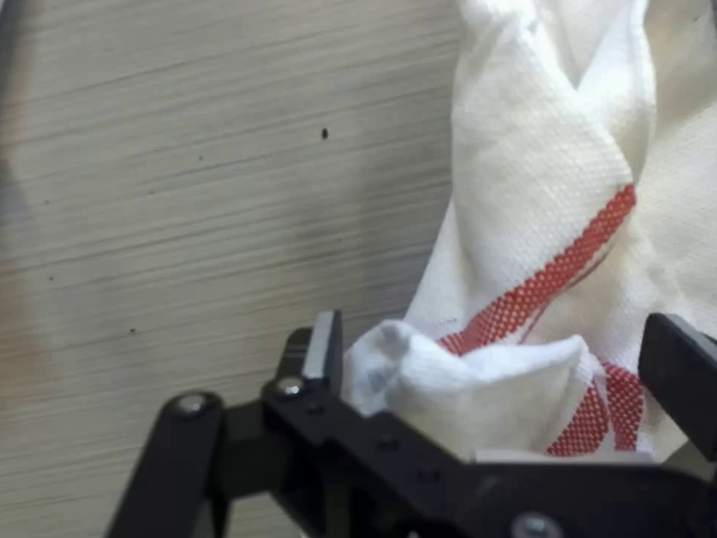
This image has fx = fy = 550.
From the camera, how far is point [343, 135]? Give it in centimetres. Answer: 17.6 cm
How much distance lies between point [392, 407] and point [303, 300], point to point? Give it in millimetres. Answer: 65 mm
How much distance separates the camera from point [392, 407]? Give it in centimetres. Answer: 14.3 cm
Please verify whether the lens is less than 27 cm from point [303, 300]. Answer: Yes
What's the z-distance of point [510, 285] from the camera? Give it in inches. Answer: 5.5 in
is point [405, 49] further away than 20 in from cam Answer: No
